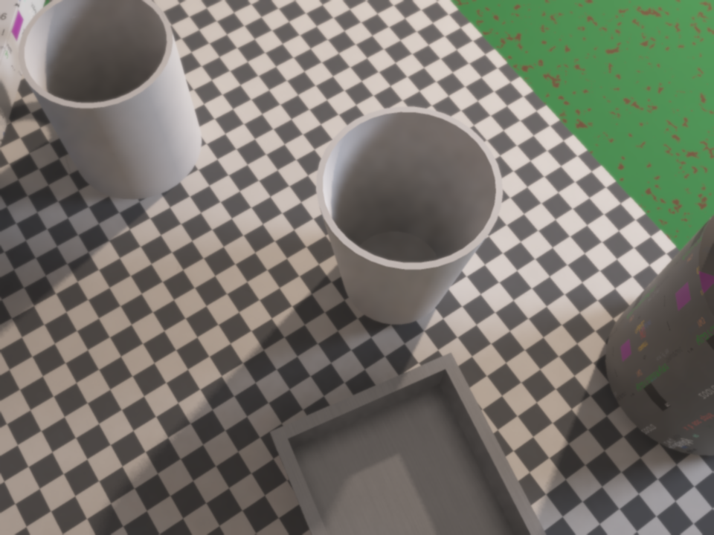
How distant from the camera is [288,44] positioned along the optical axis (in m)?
0.51

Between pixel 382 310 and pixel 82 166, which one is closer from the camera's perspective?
pixel 382 310

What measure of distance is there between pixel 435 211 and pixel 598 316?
0.356 feet

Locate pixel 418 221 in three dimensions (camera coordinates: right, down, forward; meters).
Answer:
(0.034, -0.026, 0.439)

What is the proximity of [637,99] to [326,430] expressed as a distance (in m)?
0.29

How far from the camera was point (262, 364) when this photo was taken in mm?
423

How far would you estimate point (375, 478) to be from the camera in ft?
1.30

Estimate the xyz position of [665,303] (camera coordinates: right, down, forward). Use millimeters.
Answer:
(133, 16, 344)

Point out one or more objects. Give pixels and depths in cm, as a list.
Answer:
- mug (106, 67): 46.1 cm

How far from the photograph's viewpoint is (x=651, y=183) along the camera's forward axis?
474 millimetres

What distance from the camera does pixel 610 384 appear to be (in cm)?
41.5

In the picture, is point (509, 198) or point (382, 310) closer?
point (382, 310)

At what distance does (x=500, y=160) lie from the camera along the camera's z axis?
0.48m

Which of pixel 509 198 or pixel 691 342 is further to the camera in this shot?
pixel 509 198

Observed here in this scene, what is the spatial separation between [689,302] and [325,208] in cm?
15.5

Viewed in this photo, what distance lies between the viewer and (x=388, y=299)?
0.39m

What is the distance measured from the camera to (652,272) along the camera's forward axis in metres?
0.45

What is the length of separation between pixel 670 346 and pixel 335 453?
16.8 centimetres
